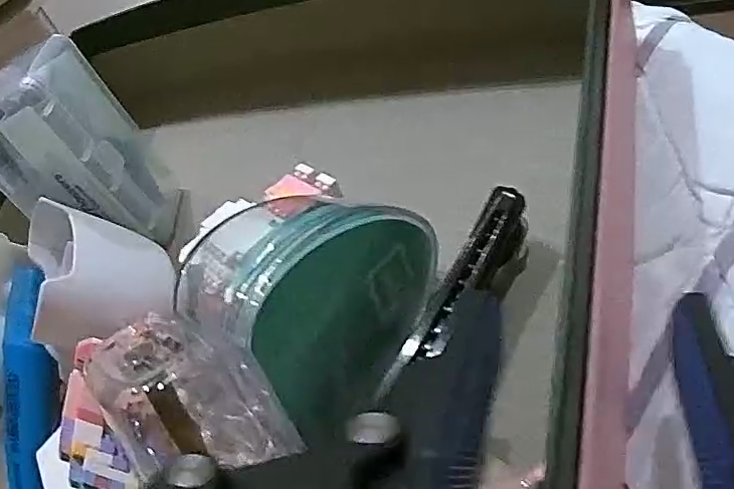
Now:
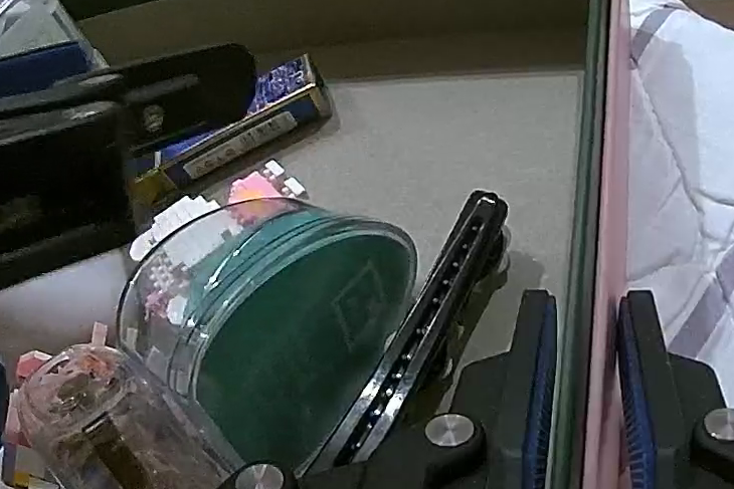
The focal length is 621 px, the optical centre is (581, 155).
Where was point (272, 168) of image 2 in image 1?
[303, 169]
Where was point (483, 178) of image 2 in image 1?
[503, 175]
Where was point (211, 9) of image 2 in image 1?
[249, 34]
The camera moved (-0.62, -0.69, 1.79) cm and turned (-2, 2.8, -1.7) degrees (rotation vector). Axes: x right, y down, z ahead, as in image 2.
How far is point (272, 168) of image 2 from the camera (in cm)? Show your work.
In image 1: (303, 169)
Lens distortion: too large to triangulate
Depth ≈ 16.5 cm
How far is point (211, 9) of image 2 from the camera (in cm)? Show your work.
In image 1: (249, 34)
Lens distortion: too large to triangulate
Depth ≈ 21.0 cm
